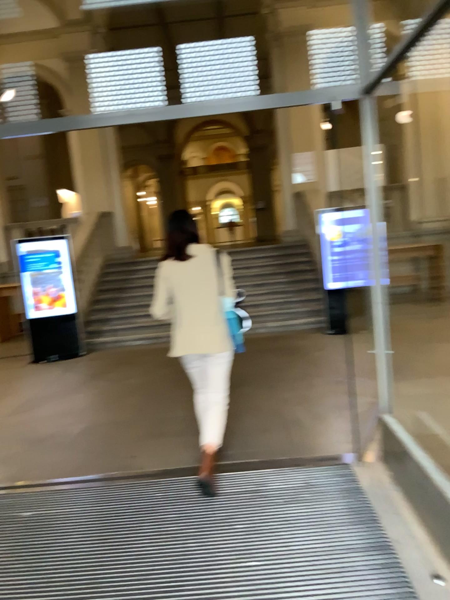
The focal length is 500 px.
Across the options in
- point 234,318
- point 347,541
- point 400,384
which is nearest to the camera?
point 347,541

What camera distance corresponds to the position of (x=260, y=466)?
3314 millimetres

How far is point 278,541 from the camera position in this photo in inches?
98.0

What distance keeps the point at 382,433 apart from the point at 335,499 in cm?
52

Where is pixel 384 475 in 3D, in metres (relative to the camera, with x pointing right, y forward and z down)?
(0.94, 2.97, 1.05)

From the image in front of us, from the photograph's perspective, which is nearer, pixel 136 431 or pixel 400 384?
pixel 136 431

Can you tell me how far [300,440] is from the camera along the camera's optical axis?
12.0 feet

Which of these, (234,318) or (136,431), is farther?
(136,431)

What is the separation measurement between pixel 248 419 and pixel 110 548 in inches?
70.8

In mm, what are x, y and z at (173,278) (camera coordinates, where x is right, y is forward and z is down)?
(-328, 3135, -121)

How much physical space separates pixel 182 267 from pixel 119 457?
1.55 metres

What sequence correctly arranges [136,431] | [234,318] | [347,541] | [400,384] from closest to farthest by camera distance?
[347,541] < [234,318] < [136,431] < [400,384]

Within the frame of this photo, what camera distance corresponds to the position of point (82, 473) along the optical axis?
347 centimetres

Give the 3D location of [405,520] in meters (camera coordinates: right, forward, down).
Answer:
(0.90, 2.52, 1.11)

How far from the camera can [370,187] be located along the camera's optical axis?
3.19 m

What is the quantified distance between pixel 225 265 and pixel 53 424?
7.89 feet

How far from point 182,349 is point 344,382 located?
2.34 metres

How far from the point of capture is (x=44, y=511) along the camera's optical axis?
3.02 m

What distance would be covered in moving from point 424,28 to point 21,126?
2.38 meters

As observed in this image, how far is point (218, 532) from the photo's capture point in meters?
2.62

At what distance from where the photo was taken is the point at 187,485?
3160 millimetres

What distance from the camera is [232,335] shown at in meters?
3.15

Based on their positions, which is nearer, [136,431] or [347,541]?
[347,541]
